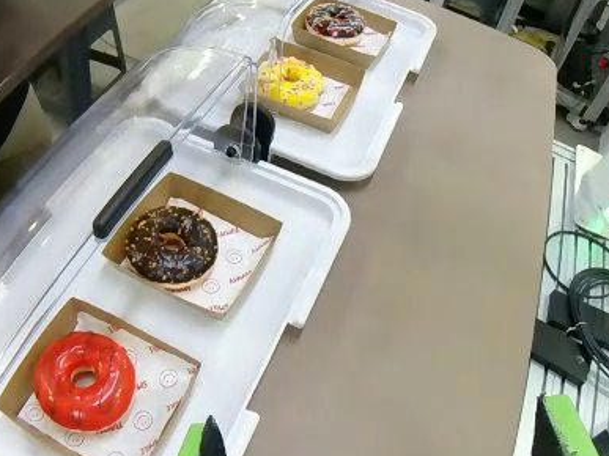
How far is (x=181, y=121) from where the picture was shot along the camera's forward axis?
0.443 meters

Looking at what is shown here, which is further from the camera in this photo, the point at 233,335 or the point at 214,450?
the point at 233,335

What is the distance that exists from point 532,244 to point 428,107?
263 millimetres

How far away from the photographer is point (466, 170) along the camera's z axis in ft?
2.478

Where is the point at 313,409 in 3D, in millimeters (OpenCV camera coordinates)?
(8, 169, 515)

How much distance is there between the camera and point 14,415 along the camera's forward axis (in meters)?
0.435

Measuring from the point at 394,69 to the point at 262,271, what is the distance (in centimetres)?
43.2

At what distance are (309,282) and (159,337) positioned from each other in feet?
0.517

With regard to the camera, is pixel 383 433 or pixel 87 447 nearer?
pixel 87 447

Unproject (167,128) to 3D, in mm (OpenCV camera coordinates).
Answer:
(-108, -79, 439)

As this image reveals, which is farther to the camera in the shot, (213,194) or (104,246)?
(213,194)

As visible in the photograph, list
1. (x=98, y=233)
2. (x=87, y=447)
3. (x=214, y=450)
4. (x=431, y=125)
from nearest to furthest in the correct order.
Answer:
(x=214, y=450) → (x=98, y=233) → (x=87, y=447) → (x=431, y=125)

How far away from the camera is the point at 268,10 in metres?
0.579

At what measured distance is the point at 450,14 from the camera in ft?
3.387

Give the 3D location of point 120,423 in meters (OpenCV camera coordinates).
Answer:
(-0.162, 0.169, 0.461)

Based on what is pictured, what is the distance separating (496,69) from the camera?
3.051 ft

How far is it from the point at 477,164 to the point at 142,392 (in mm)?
534

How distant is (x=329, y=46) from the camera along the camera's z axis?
83.3 centimetres

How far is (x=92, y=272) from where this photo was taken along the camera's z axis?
1.813 feet

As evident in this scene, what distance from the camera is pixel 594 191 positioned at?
0.965 meters

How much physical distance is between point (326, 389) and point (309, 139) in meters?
0.330

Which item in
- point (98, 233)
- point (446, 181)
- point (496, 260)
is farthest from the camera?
point (446, 181)

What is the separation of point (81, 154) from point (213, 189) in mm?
200
